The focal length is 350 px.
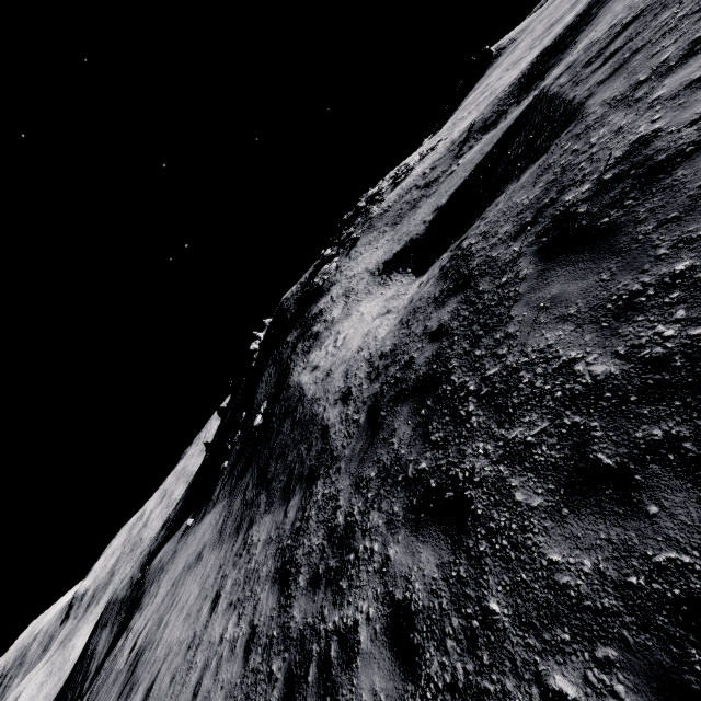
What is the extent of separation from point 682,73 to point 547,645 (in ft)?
18.2

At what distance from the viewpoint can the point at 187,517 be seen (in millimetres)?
35000

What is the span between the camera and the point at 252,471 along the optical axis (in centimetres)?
1511

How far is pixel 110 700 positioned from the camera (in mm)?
11578

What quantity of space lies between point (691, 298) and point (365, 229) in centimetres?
2955

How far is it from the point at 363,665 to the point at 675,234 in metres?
4.33

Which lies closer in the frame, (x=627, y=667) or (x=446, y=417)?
(x=627, y=667)

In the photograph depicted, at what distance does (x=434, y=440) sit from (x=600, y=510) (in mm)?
2134

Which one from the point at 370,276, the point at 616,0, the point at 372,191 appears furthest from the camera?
the point at 372,191

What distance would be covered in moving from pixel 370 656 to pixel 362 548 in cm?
121

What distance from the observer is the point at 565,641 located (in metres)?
1.83

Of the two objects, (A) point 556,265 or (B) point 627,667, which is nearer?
(B) point 627,667

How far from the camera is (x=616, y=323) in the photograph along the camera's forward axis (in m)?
2.66

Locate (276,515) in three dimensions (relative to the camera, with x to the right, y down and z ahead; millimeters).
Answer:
(-1847, 4119, 8758)

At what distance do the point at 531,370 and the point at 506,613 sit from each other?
6.32 feet

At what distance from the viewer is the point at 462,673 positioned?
7.36 feet

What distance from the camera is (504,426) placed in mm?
3154

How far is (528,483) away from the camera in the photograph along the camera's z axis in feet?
8.48

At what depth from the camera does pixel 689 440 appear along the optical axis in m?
1.82

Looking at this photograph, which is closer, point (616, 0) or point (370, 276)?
point (616, 0)

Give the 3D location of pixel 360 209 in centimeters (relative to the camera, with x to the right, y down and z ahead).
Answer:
(103, -1392, 3466)

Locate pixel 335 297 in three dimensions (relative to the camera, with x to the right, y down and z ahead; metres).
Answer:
(-0.99, -3.57, 23.58)

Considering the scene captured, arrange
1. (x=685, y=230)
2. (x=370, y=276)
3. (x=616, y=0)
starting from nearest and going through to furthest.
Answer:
(x=685, y=230), (x=616, y=0), (x=370, y=276)
